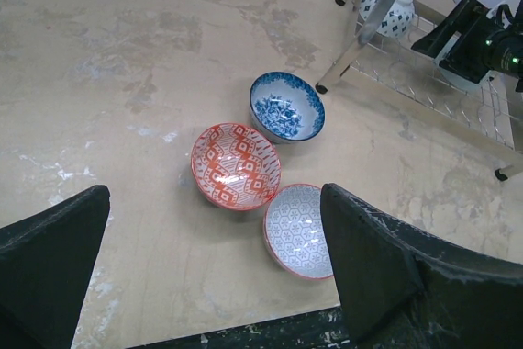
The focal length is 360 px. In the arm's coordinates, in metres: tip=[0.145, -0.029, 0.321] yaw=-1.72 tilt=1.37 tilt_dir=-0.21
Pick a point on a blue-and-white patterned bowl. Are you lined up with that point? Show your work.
Blue-and-white patterned bowl: at (287, 110)
Where the gripper would land, going straight down: (149, 287)
Gap right in the image: about 0.186 m
Gap up in the image: about 0.264 m
Image right, in the arm's axes = (cos(yaw), sin(yaw)) = (cos(-1.72), sin(-1.72)) = (-0.149, -0.989)
Image up, in the arm's axes = (-sin(yaw), cos(yaw)) = (0.989, -0.149)
Move = gap right * image right + gap up * image up = 0.186 * (-0.149, -0.989) + 0.264 * (0.989, -0.149) = (0.233, -0.223) m
Goal = tip + move = (0.145, -0.029) + (0.233, -0.223) = (0.378, -0.252) m
Length of the move = sqrt(0.233^2 + (-0.223)^2) = 0.323 m
Lined up (within 0.02 m)? 0.323 >= 0.02, so no
